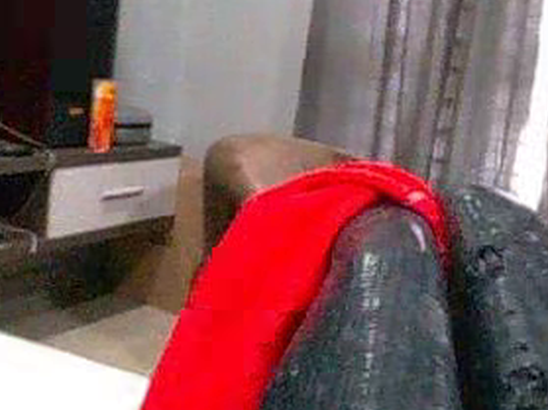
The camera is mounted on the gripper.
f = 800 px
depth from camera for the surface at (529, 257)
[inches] The surface at (529, 257) sits about 2.9 inches away.
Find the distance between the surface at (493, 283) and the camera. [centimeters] 7.3 centimeters or so.
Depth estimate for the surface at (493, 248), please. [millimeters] Around 78 millimeters.
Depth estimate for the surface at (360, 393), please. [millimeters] It's about 60 millimeters away.
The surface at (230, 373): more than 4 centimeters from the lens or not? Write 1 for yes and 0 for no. 1
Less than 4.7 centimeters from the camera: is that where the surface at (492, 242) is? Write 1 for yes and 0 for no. 0
